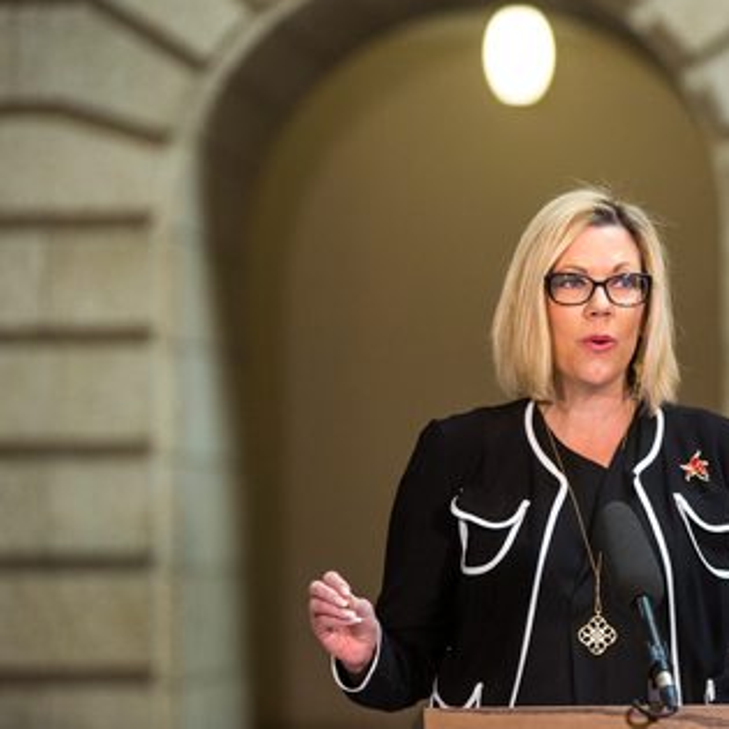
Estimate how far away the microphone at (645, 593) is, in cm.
769.9
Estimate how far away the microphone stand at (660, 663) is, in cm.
722.7
